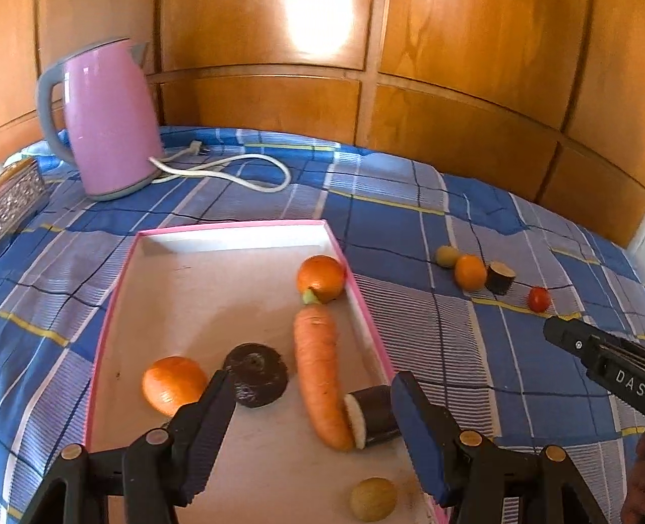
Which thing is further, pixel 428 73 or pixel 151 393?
pixel 428 73

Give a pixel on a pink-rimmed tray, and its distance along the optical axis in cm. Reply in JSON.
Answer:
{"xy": [189, 304], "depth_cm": 23.7}

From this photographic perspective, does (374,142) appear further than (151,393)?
Yes

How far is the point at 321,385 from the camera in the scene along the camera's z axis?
0.17 metres

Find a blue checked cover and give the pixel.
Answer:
(13, 306)

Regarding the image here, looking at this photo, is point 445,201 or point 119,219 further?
point 445,201

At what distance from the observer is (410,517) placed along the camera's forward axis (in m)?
0.13

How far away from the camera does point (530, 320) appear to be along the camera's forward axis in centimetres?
27.8

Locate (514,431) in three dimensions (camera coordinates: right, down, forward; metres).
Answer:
(0.149, 0.123, 0.176)

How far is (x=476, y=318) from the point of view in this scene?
270 millimetres

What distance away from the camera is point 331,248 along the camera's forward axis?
0.28 metres

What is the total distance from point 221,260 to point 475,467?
26.5 cm

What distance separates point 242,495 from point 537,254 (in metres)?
0.44

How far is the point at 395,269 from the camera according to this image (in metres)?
0.31

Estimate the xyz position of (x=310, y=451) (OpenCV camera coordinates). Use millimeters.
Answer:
(-7, 112, 159)

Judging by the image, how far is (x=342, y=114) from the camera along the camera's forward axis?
49.1 cm

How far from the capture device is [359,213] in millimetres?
385

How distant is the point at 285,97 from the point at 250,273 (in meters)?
0.36

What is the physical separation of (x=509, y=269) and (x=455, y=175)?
0.931 feet

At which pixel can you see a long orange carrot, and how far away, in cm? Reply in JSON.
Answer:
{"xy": [317, 371], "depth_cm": 18.0}
